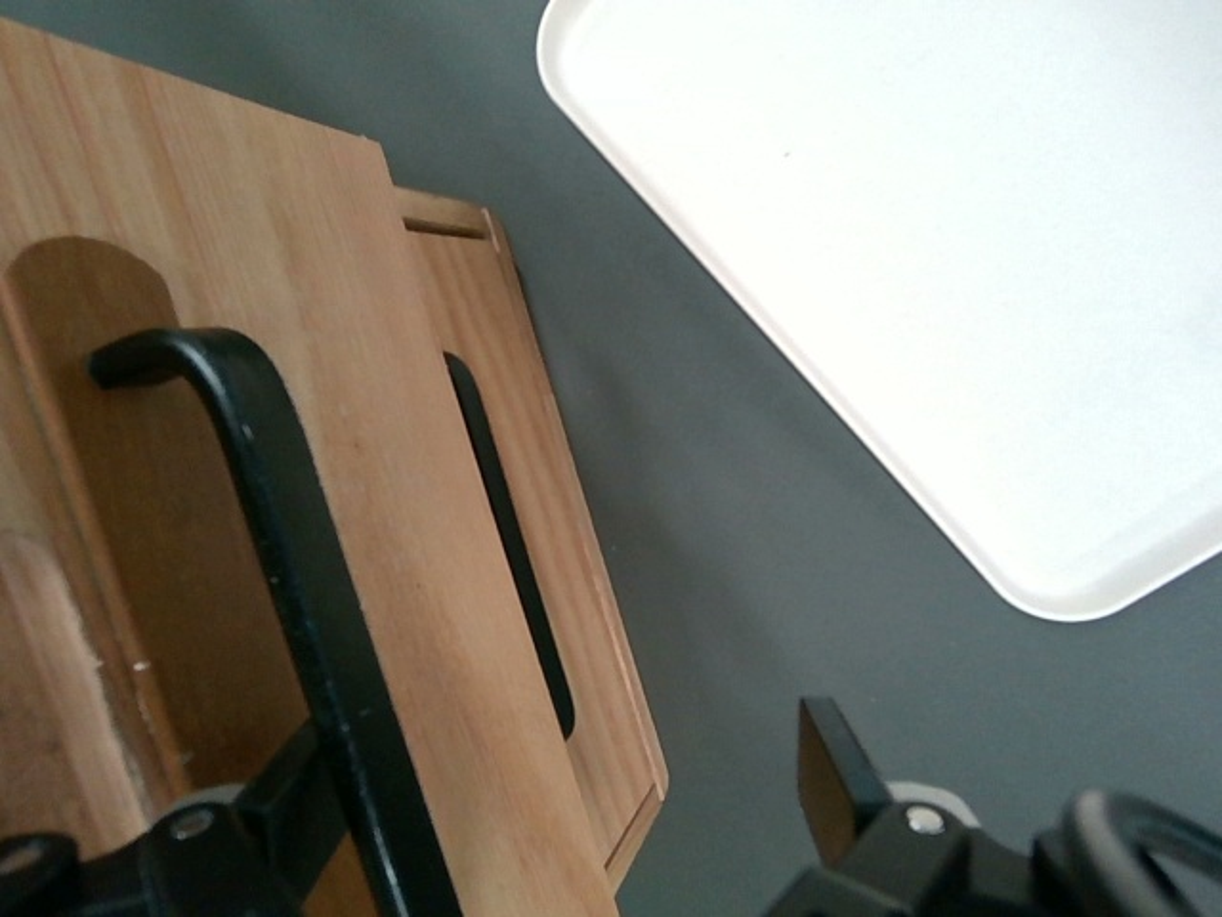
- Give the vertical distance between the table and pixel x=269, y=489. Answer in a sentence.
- It's 28.1 centimetres up.
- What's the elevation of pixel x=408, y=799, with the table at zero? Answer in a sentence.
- It's 27.9 centimetres up.
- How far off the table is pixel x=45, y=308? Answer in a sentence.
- It's 27.6 centimetres up.
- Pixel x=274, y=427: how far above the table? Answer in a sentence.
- Its height is 27.5 centimetres.
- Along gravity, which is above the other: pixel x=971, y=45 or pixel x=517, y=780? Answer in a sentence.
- It's pixel x=517, y=780.
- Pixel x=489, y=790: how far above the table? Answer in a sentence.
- It's 21.5 centimetres up.
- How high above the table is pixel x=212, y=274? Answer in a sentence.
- Its height is 23.6 centimetres.
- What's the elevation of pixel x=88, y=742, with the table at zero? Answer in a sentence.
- It's 29.5 centimetres up.
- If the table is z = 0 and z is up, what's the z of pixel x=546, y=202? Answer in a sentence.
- It's 0.0 centimetres up.
